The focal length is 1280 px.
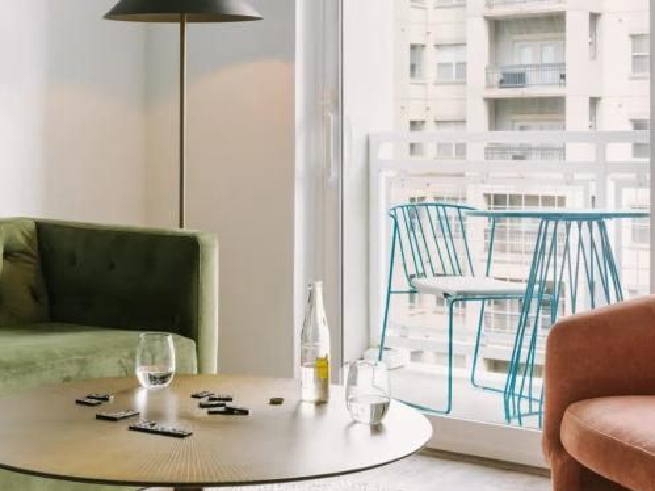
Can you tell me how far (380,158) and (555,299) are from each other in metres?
0.78

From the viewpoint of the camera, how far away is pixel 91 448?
2132 mm

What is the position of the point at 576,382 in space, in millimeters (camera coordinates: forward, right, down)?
(2779, 529, 293)

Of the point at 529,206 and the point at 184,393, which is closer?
the point at 184,393

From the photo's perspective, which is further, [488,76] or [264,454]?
[488,76]

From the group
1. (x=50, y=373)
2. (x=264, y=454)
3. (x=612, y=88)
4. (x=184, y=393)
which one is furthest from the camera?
(x=612, y=88)

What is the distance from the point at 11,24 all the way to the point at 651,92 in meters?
2.01

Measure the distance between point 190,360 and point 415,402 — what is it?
1.02 meters

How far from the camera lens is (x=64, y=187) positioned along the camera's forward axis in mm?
4362

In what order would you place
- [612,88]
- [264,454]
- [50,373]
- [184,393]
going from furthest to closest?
[612,88] > [50,373] > [184,393] > [264,454]

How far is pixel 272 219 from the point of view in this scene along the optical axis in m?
4.36

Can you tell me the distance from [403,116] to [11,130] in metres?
1.29

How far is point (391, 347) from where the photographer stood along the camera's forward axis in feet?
14.2

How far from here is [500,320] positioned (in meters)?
4.08

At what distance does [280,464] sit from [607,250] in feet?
6.66

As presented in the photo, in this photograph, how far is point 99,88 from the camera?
4458 millimetres

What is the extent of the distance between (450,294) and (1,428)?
83.7 inches

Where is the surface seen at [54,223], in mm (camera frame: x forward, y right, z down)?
(3897, -841, -67)

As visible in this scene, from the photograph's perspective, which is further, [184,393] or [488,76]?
[488,76]

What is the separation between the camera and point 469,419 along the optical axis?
4.12m

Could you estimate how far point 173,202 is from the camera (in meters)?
4.60

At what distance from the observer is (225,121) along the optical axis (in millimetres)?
4458

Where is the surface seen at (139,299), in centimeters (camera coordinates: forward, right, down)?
(364, -54, 16)
